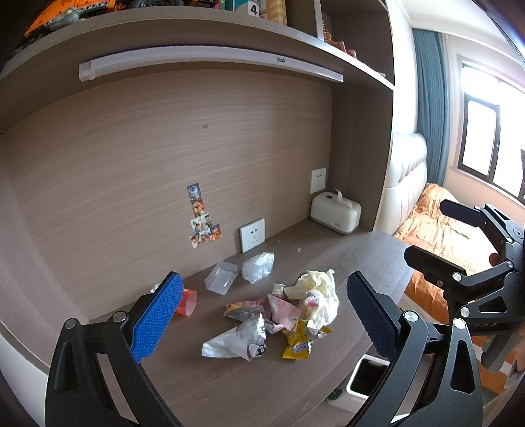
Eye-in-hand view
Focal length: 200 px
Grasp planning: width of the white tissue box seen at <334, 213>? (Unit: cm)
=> Around 11.8 cm
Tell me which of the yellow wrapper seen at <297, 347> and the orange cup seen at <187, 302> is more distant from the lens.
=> The orange cup
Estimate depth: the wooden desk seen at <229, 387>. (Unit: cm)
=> Around 26.5 cm
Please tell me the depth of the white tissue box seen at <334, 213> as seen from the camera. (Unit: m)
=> Around 0.653 m
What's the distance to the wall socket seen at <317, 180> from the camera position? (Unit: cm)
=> Around 70.8 cm
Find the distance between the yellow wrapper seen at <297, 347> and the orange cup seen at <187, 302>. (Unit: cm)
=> Around 24.6 cm
